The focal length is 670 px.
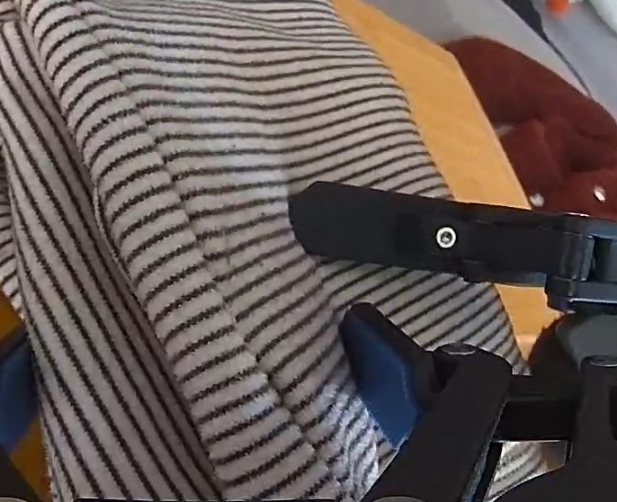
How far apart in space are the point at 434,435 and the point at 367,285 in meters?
0.08

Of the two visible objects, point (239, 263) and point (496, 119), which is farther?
point (496, 119)

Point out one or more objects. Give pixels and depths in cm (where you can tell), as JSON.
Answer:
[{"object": "maroon garment", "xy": [540, 121], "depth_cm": 92.4}, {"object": "black-and-white striped garment", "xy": [161, 101]}]

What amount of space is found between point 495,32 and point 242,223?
110.5cm

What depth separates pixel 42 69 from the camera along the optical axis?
12.4cm

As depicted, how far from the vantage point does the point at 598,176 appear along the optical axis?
0.89 metres

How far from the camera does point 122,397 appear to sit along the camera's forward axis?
0.11 meters

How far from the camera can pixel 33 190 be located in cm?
12.0

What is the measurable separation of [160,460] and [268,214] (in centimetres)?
5.6

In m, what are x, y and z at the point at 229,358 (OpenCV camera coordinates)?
(-0.013, 0.018, 0.114)

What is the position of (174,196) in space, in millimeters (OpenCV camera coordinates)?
(-24, -10, 118)

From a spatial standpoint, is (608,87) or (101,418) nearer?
(101,418)

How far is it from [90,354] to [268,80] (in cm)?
8.2

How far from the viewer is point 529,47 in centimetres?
121.4

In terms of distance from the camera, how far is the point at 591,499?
0.215ft

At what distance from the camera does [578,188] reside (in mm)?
834

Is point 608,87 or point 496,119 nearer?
point 496,119

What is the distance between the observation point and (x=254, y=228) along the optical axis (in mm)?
139
